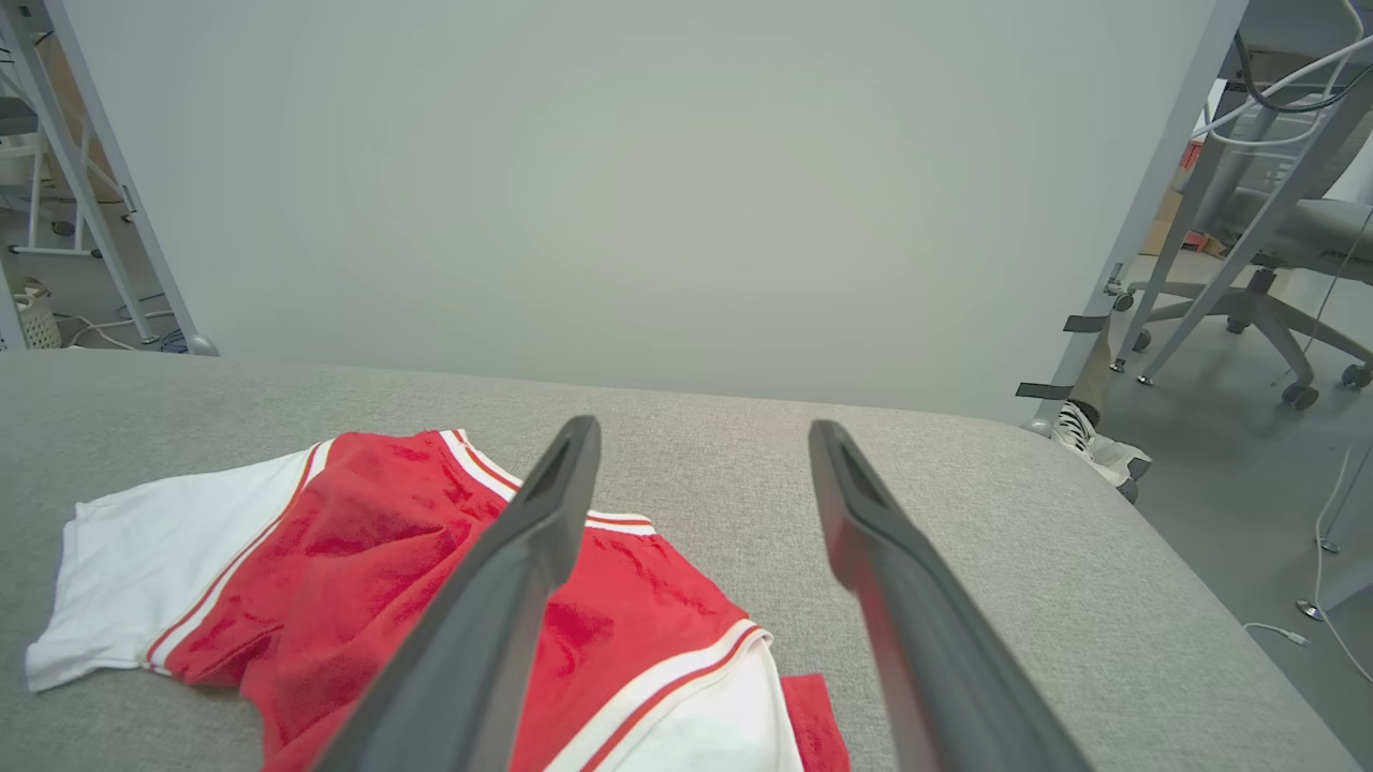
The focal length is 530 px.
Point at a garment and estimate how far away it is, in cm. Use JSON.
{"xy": [353, 559], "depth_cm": 20.6}
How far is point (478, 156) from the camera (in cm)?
57.3
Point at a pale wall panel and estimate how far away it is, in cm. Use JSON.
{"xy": [644, 183], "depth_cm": 56.9}
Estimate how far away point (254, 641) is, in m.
0.202
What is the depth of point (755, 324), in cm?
64.2
